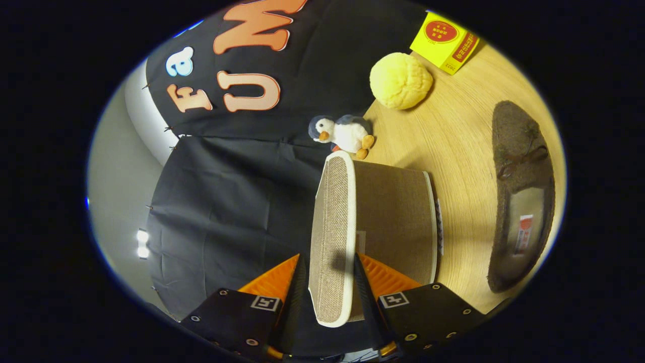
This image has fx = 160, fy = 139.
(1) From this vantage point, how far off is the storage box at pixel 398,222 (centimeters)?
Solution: 18.0
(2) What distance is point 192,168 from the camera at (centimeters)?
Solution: 93.0
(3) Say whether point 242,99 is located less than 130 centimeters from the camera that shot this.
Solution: yep
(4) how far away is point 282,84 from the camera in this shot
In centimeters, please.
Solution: 56.2
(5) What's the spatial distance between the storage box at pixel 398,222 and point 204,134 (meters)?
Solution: 1.413
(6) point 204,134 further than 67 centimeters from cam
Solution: yep
